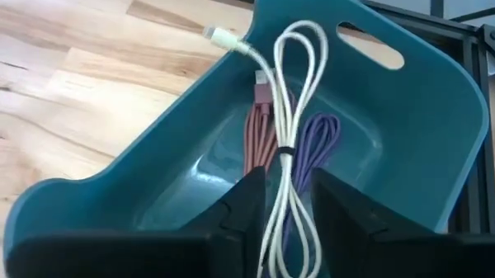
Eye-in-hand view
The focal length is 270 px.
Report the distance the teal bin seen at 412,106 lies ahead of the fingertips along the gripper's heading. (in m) ~0.064m
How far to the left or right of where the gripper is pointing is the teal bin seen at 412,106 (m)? right: 0.081m
